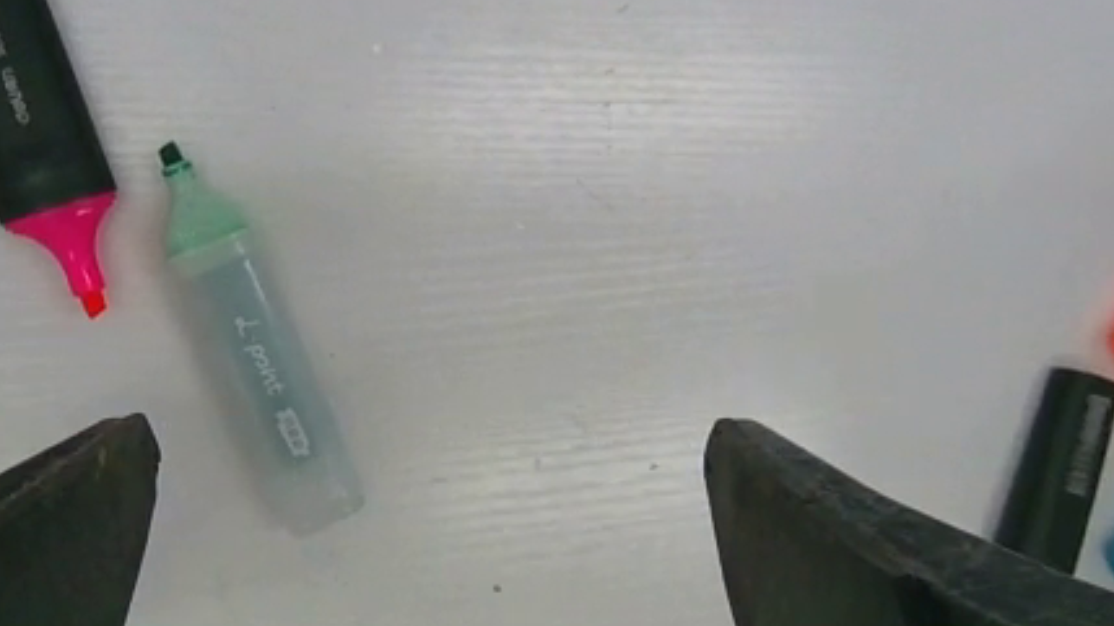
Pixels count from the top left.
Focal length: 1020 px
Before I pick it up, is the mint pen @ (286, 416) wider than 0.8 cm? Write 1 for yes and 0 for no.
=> 1
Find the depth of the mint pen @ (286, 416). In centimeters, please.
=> 25.4 cm or so.
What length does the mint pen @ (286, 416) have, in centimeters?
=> About 10.3 cm, I think.
